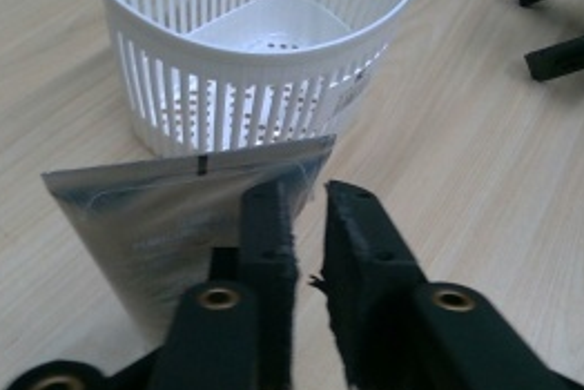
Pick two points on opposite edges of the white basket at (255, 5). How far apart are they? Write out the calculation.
Actual span ≈ 12.3 cm
Opposite edges: (112, 39), (388, 39)
Span in pixels = 388 - 112 = 276 px
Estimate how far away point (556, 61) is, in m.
0.334
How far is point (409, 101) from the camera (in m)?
0.329
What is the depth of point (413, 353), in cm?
7.5
